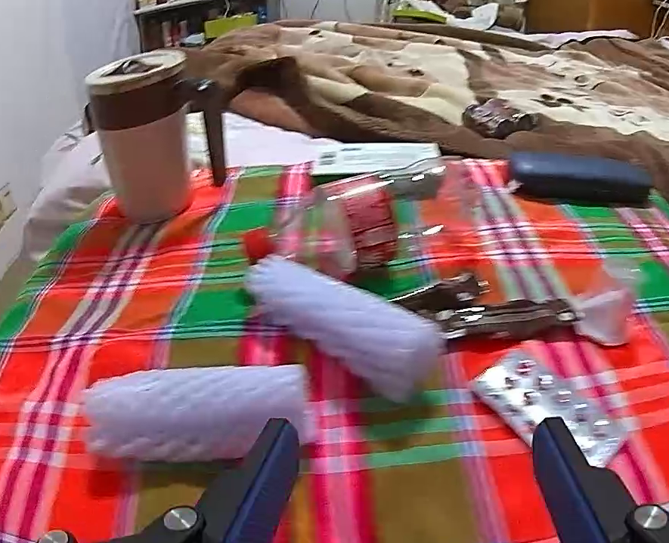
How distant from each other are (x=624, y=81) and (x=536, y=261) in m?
1.214

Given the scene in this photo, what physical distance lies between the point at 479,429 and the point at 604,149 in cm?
59.9

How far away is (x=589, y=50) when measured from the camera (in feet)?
4.887

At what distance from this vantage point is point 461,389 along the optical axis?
0.215 metres

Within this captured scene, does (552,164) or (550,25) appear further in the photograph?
(550,25)

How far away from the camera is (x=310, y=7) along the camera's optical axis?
234.1cm

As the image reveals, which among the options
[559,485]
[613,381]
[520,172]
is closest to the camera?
[559,485]

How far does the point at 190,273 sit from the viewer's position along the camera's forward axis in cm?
31.7

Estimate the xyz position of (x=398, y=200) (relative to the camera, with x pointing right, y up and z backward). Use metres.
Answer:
(0.051, 0.058, -0.375)

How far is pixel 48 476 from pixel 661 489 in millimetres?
295

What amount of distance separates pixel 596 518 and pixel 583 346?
0.617ft

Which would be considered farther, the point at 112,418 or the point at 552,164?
the point at 552,164

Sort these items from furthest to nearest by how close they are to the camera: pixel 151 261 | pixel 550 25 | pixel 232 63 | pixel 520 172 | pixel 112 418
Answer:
pixel 550 25 → pixel 232 63 → pixel 520 172 → pixel 151 261 → pixel 112 418

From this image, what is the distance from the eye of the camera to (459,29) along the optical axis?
1594 mm

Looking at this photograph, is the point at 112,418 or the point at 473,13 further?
the point at 473,13

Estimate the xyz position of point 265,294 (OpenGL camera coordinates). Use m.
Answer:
(-0.037, -0.012, -0.245)

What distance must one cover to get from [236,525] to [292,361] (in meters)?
0.160

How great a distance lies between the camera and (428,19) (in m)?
2.093

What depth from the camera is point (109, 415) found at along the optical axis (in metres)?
0.184

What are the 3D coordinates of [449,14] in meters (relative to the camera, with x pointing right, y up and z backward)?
(0.546, 1.379, -2.148)

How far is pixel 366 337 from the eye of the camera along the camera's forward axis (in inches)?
8.12

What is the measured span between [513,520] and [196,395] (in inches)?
5.53

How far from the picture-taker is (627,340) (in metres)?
0.230
